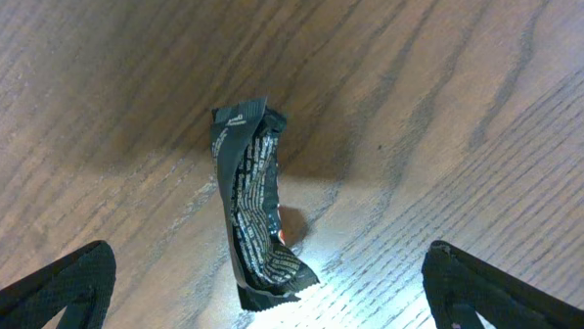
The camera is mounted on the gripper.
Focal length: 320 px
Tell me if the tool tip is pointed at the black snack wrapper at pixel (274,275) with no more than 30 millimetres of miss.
Yes
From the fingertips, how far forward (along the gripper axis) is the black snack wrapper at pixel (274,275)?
1.4 centimetres
